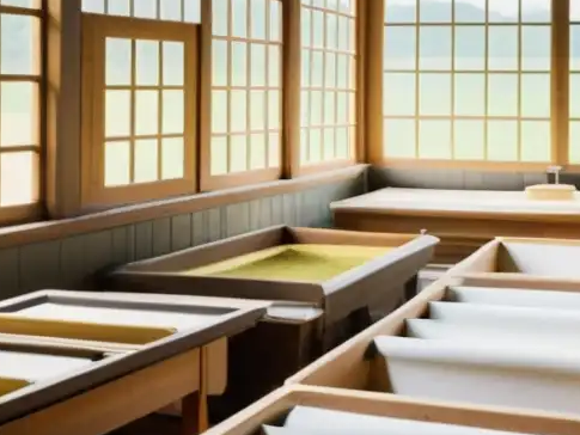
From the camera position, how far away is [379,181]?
7.45 m

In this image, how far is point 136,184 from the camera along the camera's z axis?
4.69 m

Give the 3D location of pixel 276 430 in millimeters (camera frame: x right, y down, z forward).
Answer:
(-23, 379, 2033)

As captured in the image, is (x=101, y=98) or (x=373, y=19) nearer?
(x=101, y=98)

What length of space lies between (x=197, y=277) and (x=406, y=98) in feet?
27.7

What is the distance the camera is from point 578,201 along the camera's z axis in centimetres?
642

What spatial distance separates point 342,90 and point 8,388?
499 centimetres

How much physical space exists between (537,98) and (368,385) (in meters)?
5.00

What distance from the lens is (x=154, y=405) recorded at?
291cm

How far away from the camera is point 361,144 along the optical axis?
7.46m

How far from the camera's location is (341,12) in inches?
283

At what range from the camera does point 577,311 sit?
119 inches

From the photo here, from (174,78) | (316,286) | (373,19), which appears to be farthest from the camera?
(373,19)

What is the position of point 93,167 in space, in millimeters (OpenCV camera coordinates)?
(-741, -187, 4409)

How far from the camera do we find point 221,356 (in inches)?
127

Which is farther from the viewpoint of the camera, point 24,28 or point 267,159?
point 267,159

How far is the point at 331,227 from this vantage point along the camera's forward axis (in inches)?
264

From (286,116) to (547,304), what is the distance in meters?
3.12

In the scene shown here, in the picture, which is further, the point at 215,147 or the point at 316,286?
the point at 215,147

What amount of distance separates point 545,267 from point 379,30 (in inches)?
140

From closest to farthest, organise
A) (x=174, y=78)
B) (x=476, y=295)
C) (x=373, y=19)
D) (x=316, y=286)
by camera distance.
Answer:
(x=476, y=295) → (x=316, y=286) → (x=174, y=78) → (x=373, y=19)

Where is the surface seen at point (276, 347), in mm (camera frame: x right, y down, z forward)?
(-43, 432, 3822)

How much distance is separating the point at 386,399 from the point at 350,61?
5386 mm
